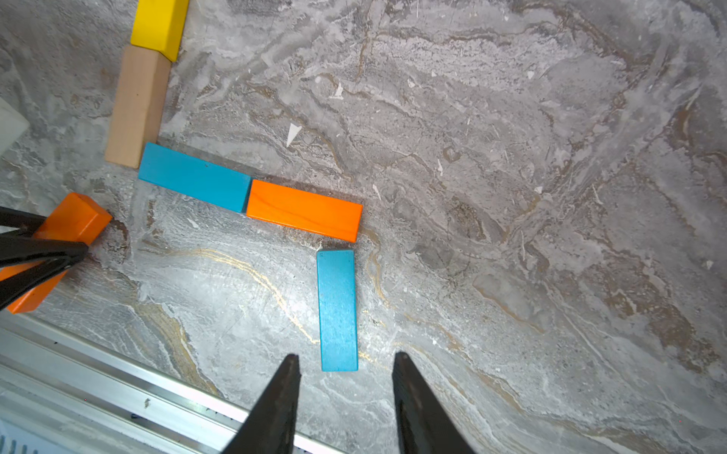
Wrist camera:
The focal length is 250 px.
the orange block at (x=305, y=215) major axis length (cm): 8.8
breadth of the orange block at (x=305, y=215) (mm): 28
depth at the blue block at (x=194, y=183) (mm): 203
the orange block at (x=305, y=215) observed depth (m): 0.195
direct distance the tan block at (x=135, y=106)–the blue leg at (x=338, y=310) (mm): 228
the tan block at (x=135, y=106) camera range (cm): 21.0
